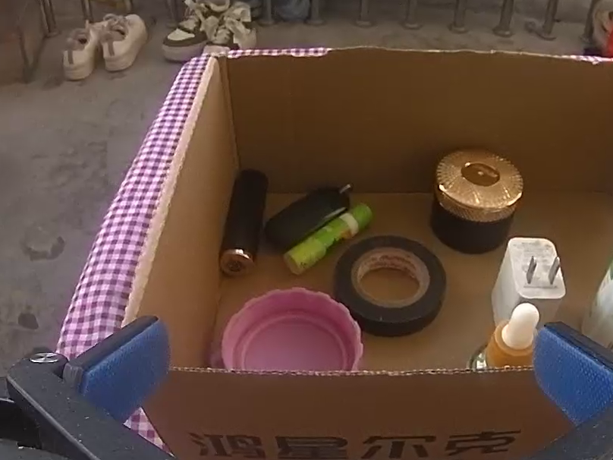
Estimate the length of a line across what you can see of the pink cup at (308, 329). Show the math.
True span ≈ 6.9 cm
Opposite edges: (224, 330), (358, 329)
Span in pixels = sqrt((358 - 224)^2 + (330 - 329)^2) = 134 px
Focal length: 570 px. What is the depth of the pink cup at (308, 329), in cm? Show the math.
Distance from the camera = focal length * true span / span in pixels = 570 * 6.9 / 134 = 29.4 cm
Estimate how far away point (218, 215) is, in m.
0.324
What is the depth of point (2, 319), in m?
0.829
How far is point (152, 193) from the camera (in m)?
0.390
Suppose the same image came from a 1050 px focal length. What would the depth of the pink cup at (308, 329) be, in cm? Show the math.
Distance from the camera = focal length * true span / span in pixels = 1050 * 6.9 / 134 = 54.1 cm
